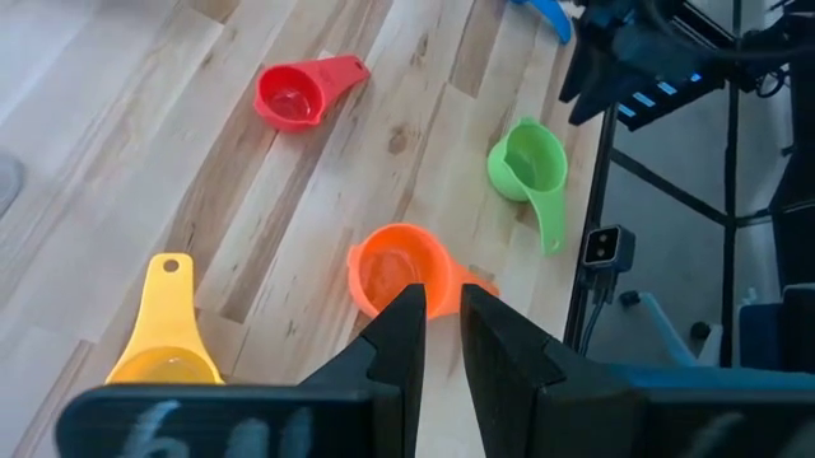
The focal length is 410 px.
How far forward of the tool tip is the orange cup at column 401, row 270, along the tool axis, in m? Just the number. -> 0.264
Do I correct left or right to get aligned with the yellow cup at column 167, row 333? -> left
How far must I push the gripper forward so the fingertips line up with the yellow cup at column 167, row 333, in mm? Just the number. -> 147
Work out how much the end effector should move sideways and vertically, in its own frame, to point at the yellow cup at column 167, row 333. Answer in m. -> left by 0.180; down by 0.109
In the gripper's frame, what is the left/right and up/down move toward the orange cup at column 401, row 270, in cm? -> left by 1.9; down by 11.4
